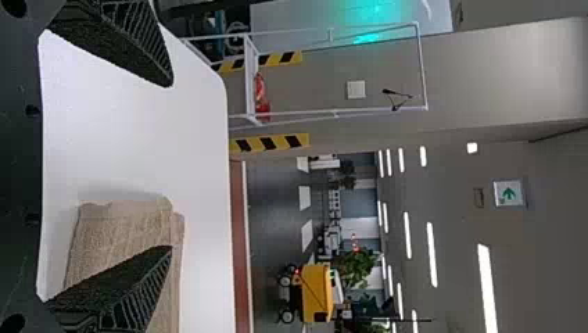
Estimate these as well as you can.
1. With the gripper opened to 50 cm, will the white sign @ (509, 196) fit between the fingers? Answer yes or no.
Yes
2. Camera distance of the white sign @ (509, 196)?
Around 275.8 cm
